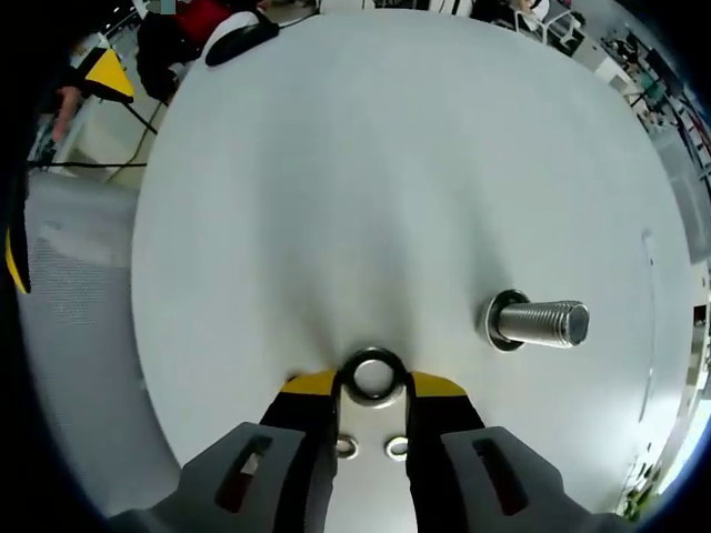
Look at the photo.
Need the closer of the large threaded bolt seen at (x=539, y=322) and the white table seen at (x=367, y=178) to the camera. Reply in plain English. Closer: the large threaded bolt
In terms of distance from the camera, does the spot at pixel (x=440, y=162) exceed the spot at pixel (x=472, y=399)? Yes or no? yes
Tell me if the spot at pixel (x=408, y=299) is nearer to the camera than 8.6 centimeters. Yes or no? no
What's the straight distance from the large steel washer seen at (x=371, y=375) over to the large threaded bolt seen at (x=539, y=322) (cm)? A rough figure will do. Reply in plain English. Roughly 9 centimeters.
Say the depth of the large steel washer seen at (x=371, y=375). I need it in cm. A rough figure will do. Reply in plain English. The large steel washer seen at (x=371, y=375) sits about 12 centimeters away.
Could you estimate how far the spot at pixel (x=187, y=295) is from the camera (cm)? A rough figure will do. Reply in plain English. The depth is 13 centimeters.
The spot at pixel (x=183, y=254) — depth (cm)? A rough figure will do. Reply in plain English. That's 14 centimeters.
